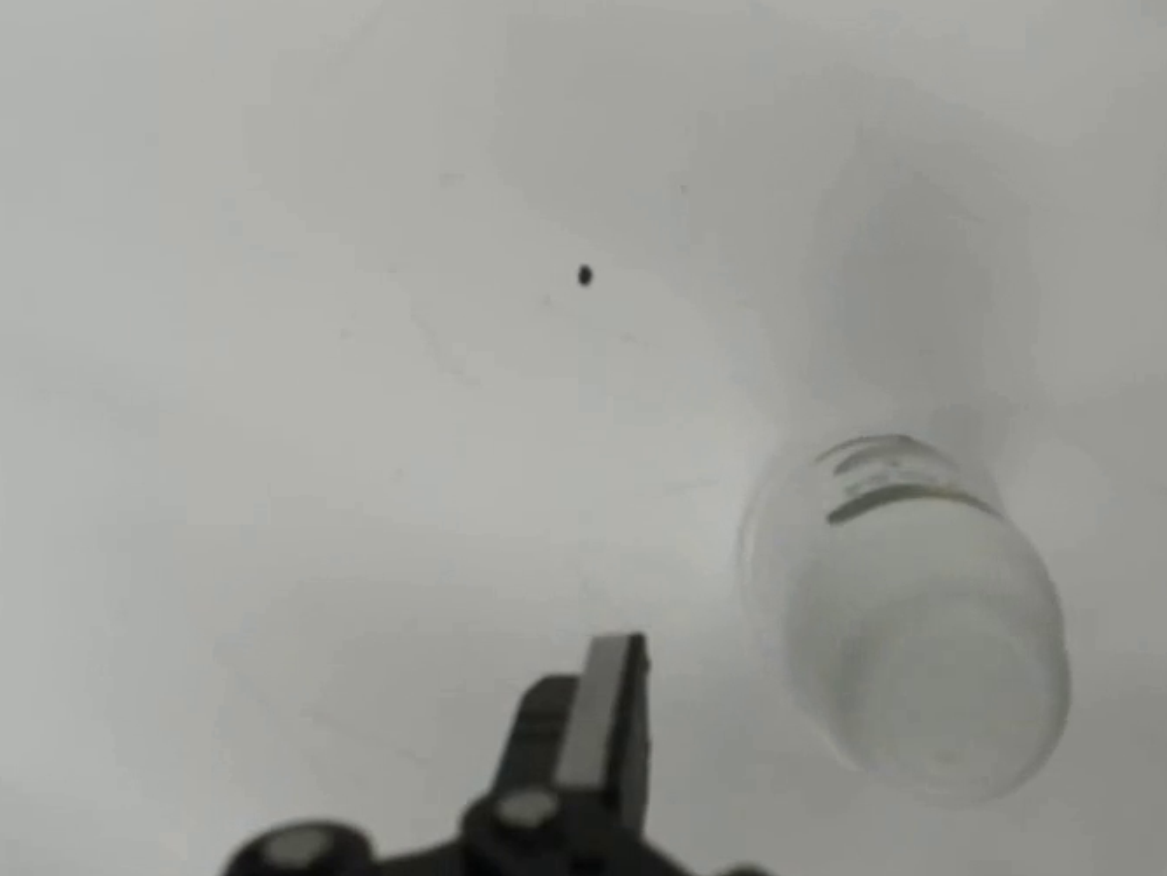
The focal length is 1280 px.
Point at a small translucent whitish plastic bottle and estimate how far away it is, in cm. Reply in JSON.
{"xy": [897, 588], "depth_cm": 14.4}
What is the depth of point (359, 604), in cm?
22.2
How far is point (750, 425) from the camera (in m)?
0.213
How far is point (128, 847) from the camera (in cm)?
23.5
